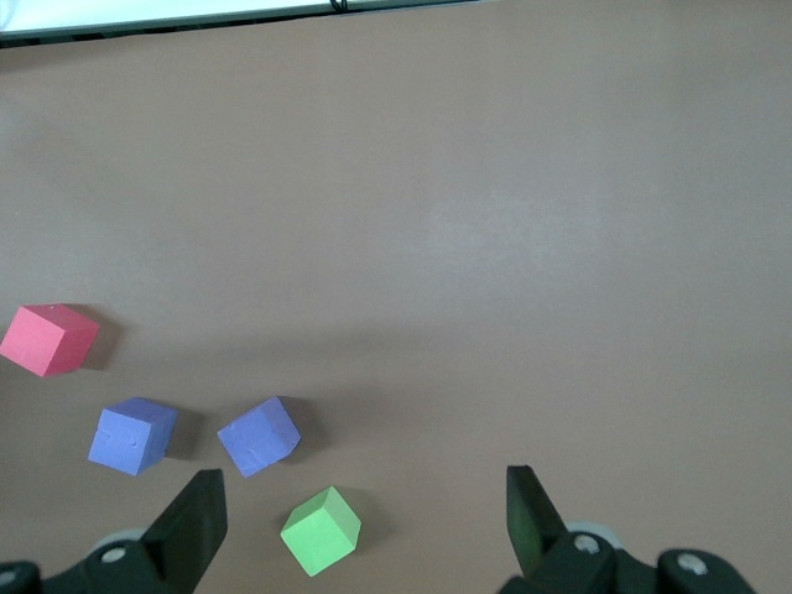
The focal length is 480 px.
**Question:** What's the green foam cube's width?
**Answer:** About 8.0 centimetres

